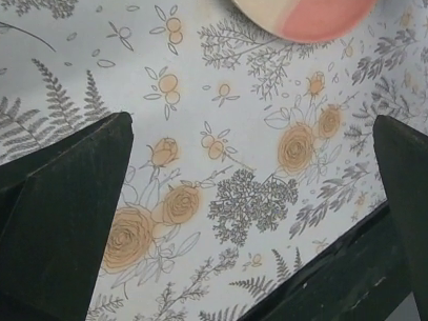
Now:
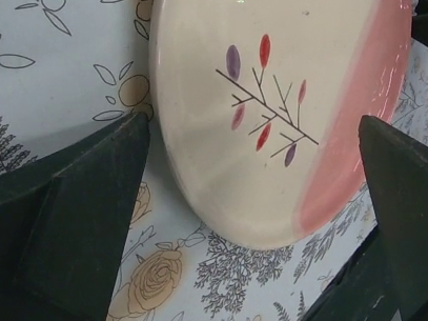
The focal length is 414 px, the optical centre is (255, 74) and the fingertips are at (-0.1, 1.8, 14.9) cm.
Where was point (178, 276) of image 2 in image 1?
[196, 206]
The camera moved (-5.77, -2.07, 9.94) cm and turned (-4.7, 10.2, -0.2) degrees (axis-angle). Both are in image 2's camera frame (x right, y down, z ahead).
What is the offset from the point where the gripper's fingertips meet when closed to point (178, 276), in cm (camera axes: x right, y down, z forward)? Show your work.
In image 1: (196, 206)
Lens distortion: small
With the camera's turn undone = (196, 206) rotated by (4.7, -10.2, 0.2) degrees = (120, 174)
Shift in y = 174 - 276 = -102 px
Pixels from centre = 174 - 74 = 100 px
Depth = (focal length * move down - pixels from centre * move ahead) / shift = (414 * (-2.07) - 100 * 9.94) / (-102) = (-856.98 - 994) / (-102) = -1850.98 / (-102) = 18.1 cm
Right of the camera = (x - centre x) * depth / focal length = (178 - 255) * 18.1 / 414 = -3.4 cm
Down from the camera = (y - centre y) * depth / focal length = (276 - 74) * 18.1 / 414 = 8.8 cm
Offset = (right, down, depth) - fingertips = (-3.4, 8.8, 18.1) - (-0.1, 1.8, 14.9) = (-3.3, 7.0, 3.2) cm
If I closed now, would that point be between the fingertips? no
